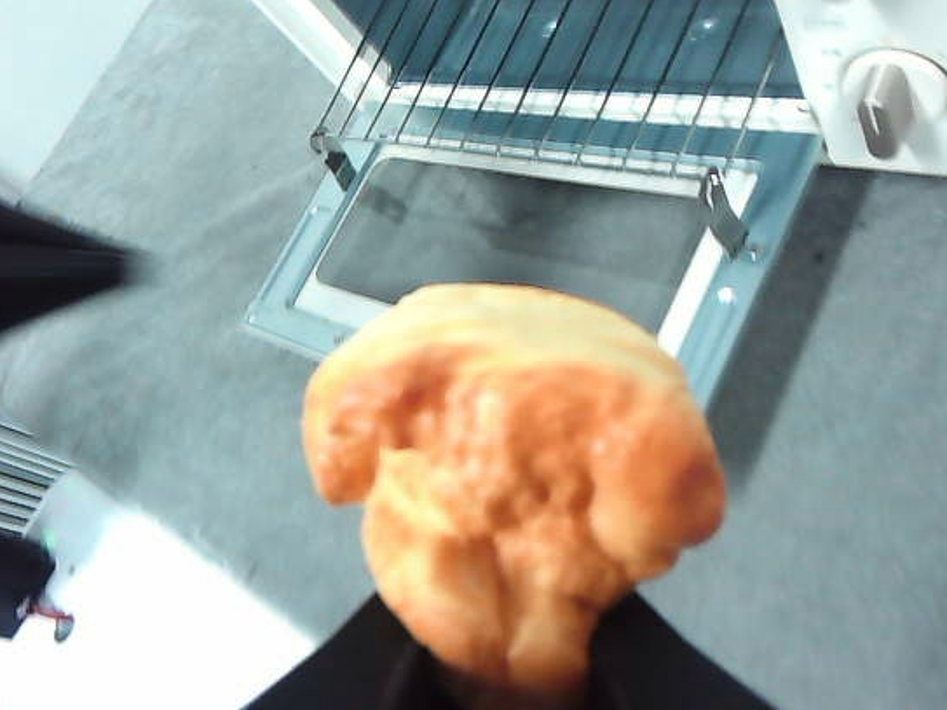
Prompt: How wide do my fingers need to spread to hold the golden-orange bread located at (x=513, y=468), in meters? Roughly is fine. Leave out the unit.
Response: 0.04

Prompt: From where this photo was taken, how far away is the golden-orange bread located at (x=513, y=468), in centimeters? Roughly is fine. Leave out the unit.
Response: 8

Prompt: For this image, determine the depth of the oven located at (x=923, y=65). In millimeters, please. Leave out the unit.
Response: 259

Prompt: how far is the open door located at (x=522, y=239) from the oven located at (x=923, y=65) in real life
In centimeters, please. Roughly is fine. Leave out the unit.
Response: 23

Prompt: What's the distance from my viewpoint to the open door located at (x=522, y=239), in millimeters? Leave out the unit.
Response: 444

